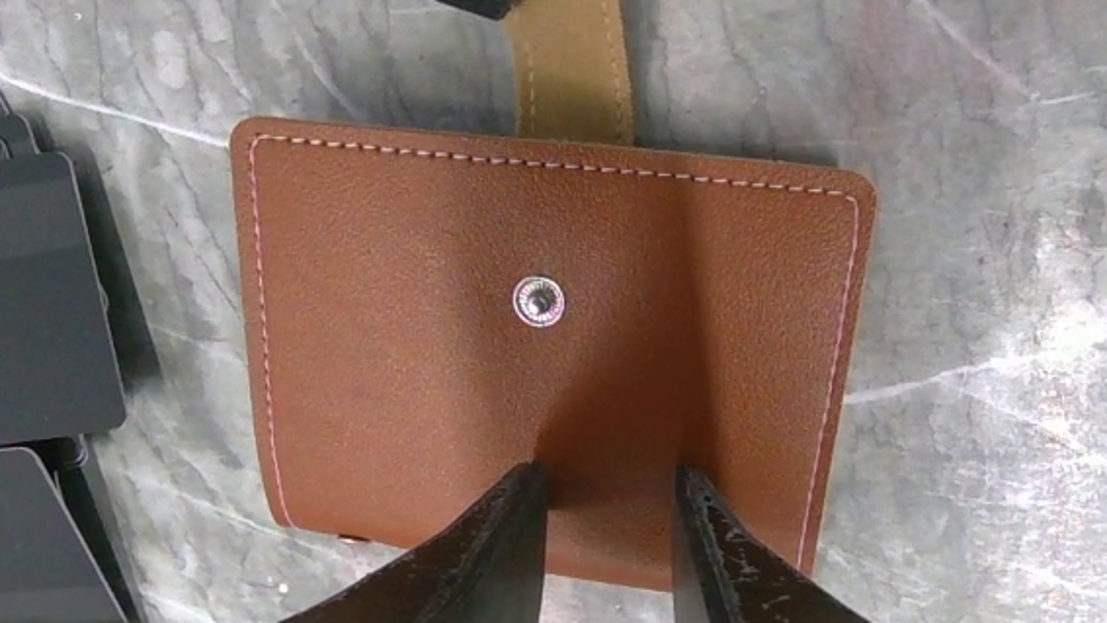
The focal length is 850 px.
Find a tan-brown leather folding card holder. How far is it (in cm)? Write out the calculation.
Location: (567, 305)
Edges: (247, 328), (841, 388)
Size in the image = √((841 - 247)² + (388 - 328)²) = 597 px
Actual size ≈ 10.3 cm
Depth = focal length × actual size / size in the image = 850 × 10.3 / 597 = 14.7 cm
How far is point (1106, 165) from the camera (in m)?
0.138
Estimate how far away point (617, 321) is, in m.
0.141
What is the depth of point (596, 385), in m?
0.145
